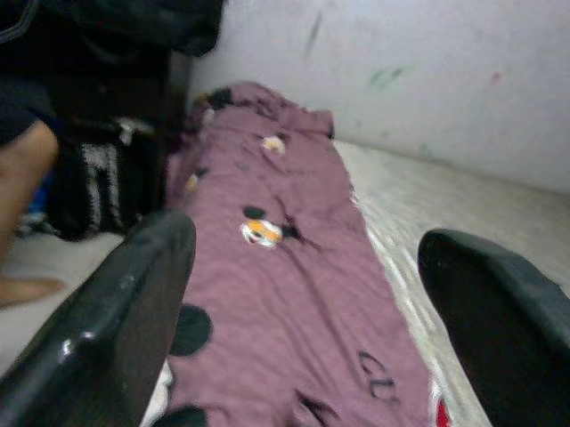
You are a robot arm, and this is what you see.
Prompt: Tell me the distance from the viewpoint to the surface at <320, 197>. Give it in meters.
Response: That's 0.938m.

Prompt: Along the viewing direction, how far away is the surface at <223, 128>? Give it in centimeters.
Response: Depth: 114.3cm.

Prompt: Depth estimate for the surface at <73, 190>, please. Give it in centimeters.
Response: 110.3cm.

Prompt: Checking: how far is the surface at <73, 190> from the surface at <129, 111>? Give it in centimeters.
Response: Approximately 31.4cm.

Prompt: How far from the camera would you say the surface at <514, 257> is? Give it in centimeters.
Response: Depth: 7.5cm.

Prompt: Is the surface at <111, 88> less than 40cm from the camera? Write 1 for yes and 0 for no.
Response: 0

